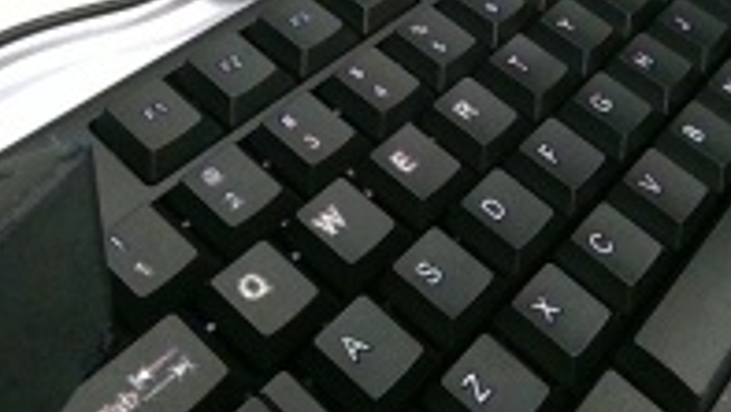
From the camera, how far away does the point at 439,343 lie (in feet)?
0.457

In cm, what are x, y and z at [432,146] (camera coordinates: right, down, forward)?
(1.3, -1.2, 15.7)

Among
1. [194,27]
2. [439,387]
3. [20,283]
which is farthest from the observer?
[194,27]

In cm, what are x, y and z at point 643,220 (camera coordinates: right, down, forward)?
(5.5, 0.3, 15.6)

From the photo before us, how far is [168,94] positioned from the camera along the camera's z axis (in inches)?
6.17

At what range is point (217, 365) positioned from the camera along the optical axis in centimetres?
12.9

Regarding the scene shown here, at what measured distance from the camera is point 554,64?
0.172m

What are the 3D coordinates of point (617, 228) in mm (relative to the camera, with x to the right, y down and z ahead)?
(48, 4, 151)

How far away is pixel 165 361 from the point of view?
129mm

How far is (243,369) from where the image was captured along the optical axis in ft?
0.441

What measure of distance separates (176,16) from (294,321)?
0.098 metres

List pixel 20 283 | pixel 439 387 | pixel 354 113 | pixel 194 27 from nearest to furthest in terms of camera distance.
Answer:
pixel 20 283, pixel 439 387, pixel 354 113, pixel 194 27

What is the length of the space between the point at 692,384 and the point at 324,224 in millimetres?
68

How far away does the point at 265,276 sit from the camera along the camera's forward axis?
139mm

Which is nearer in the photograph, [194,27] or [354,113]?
[354,113]

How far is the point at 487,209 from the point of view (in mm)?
150

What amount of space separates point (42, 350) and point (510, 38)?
0.429ft

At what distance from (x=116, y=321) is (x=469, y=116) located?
0.248 feet

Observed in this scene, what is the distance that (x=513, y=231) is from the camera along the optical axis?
5.82 inches

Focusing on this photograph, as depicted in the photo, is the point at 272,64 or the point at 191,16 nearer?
the point at 272,64

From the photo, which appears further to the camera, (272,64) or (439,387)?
(272,64)

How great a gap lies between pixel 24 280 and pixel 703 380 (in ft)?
0.359

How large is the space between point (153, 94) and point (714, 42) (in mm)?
127
